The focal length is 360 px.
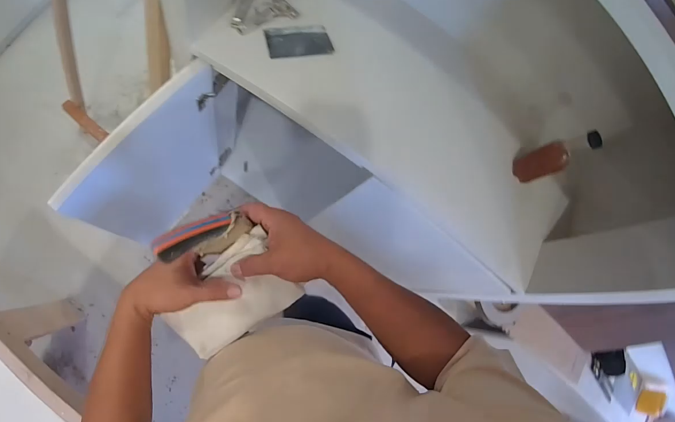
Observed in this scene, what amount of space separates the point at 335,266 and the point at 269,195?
3.009 ft

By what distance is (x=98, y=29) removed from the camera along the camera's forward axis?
50.77 inches

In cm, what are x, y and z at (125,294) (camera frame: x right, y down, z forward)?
(-23.5, 9.5, 33.9)

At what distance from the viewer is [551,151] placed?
575 millimetres

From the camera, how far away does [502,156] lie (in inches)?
25.64

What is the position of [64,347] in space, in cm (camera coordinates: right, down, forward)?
(-106.7, 55.7, 102.5)

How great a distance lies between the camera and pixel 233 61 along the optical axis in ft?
1.766

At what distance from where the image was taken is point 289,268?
0.381 meters

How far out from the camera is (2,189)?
969 mm

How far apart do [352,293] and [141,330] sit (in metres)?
0.243

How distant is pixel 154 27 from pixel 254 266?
1.700 ft

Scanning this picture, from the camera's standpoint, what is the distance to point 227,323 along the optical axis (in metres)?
0.411

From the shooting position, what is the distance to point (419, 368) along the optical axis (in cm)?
39.3

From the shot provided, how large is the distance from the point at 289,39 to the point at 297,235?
37.3 cm

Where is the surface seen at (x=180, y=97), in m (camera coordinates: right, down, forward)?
(-0.281, -0.214, 0.581)

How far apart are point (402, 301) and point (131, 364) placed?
319mm

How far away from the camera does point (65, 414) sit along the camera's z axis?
0.408 metres
